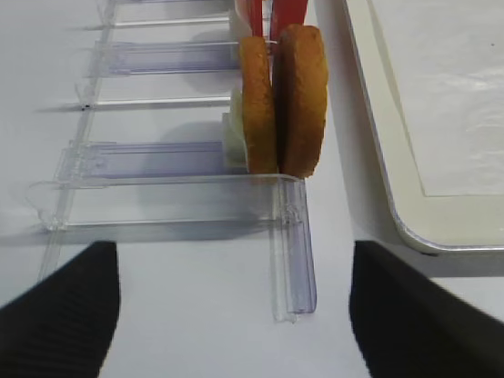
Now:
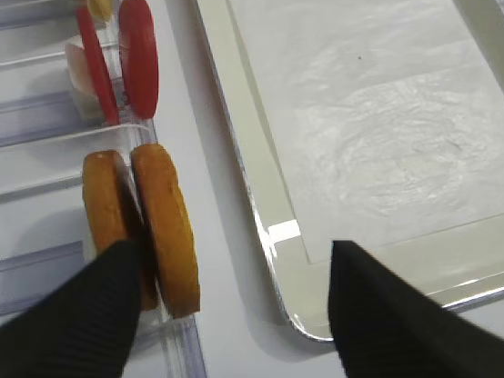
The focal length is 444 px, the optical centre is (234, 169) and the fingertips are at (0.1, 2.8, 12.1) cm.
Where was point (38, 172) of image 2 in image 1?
[188, 93]
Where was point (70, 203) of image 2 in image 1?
[211, 117]
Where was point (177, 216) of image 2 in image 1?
[318, 54]
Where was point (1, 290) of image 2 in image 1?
[144, 165]
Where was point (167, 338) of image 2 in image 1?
[275, 229]
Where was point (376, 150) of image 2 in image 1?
[503, 117]
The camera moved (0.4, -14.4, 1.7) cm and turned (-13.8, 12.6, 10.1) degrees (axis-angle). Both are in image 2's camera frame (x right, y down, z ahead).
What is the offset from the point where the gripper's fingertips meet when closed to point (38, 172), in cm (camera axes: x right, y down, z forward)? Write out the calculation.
In image 1: (188, 93)
Lens distortion: small
Without the rotation = (188, 93) rotated by (13.8, -12.6, -10.1) degrees = (53, -12)
Disparity in y = -12 − 172 = -184 px
Pixels from centre = -12 − 169 = -181 px
Depth = (focal length × move down − pixels from centre × move ahead) ÷ disparity = (444 × (-14.4) − (-181) × 1.7) ÷ (-184) = (-6393.6 − (-307.7)) ÷ (-184) = -6085.9 ÷ (-184) = 33.1 cm
Right of the camera ≈ -14.4 cm
Down from the camera ≈ 0.2 cm
From the fingertips = (right, down, depth) − fingertips = (-14.4, 0.2, 33.1) − (0.1, 2.8, 12.1) = (-14.5, -2.6, 21.0) cm
Is that point where the fingertips would close? no
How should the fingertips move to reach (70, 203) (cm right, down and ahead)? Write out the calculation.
In image 1: (211, 117)
Lens distortion: small
Without the rotation = (211, 117) rotated by (13.8, -12.6, -10.1) degrees = (86, 13)
Disparity in y = 13 − 203 = -190 px
Pixels from centre = 13 − 169 = -156 px
Depth = (focal length × move down − pixels from centre × move ahead) ÷ disparity = (444 × (-14.4) − (-156) × 1.7) ÷ (-190) = (-6393.6 − (-265.2)) ÷ (-190) = -6128.4 ÷ (-190) = 32.3 cm
Right of the camera = (x − centre x) × depth ÷ focal length = (70 − 234) × 32.3 ÷ 444 = -11.9 cm
Down from the camera = (y − centre y) × depth ÷ focal length = (203 − 169) × 32.3 ÷ 444 = 2.5 cm
From the fingertips = (right, down, depth) − fingertips = (-11.9, 2.5, 32.3) − (0.1, 2.8, 12.1) = (-12.0, -0.3, 20.2) cm
Is that point where the fingertips would close? no
